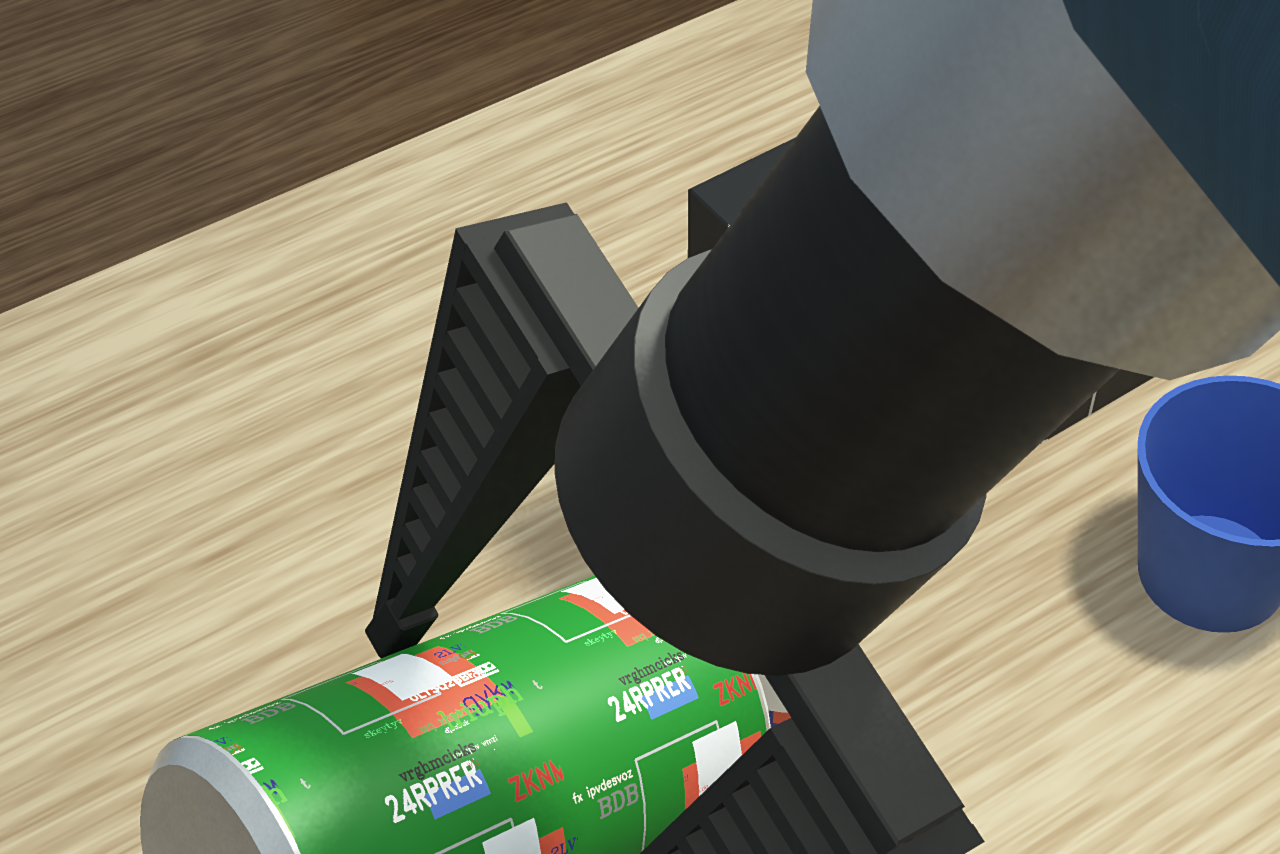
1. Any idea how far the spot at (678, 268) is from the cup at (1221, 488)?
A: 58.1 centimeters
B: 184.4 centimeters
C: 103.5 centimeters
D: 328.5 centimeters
A
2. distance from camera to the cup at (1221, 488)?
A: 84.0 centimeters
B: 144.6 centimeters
A
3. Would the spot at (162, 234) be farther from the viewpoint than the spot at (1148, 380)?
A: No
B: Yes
B
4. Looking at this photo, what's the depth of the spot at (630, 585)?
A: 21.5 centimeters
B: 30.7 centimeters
B
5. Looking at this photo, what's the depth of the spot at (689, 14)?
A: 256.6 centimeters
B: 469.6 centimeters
A
